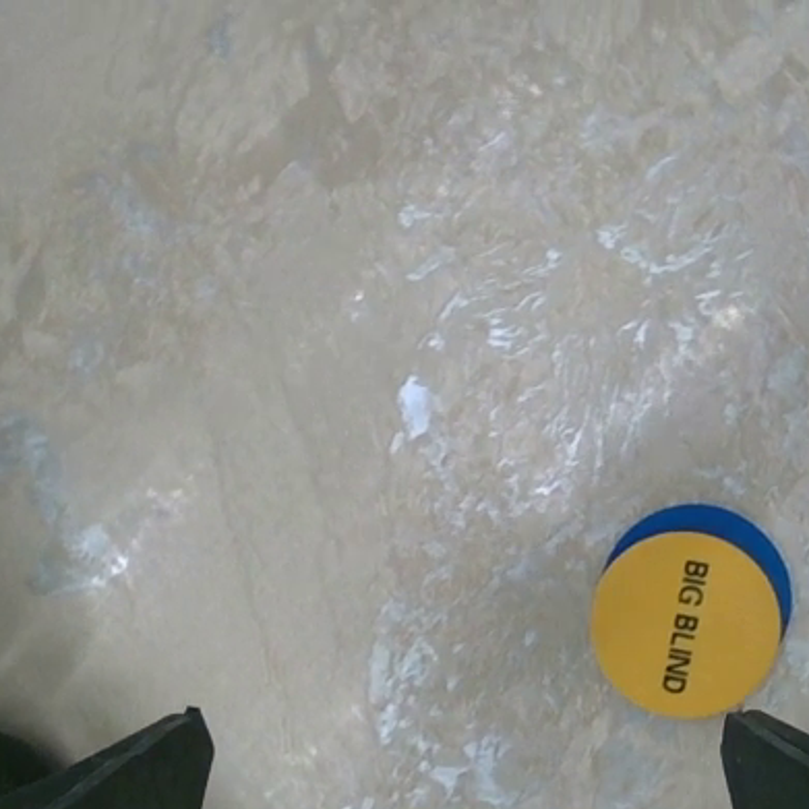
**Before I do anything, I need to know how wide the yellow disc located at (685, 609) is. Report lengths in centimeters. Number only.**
4.7

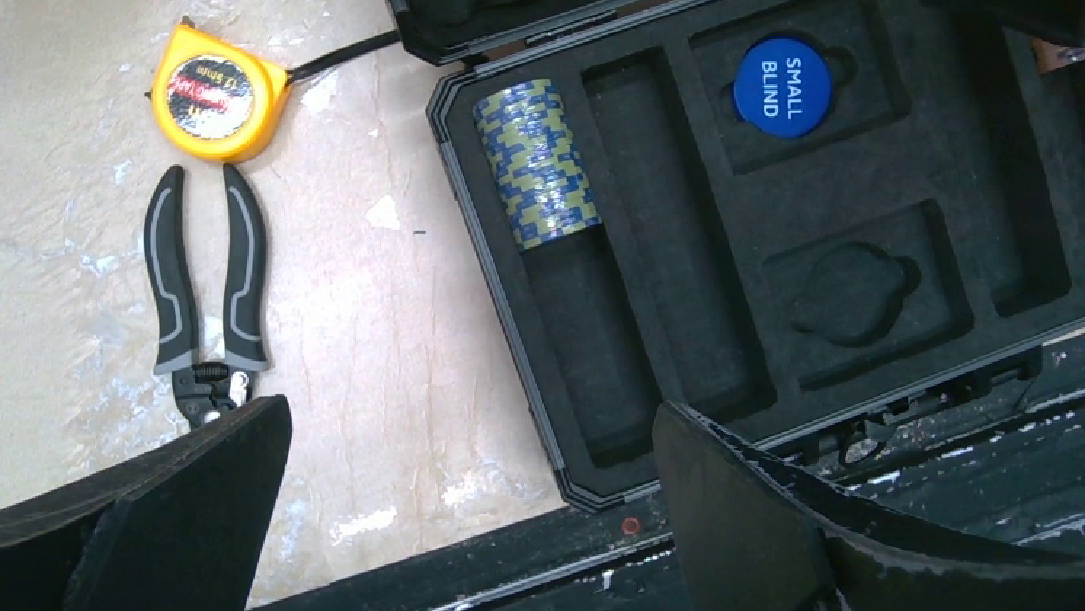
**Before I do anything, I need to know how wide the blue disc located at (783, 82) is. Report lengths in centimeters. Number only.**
4.7

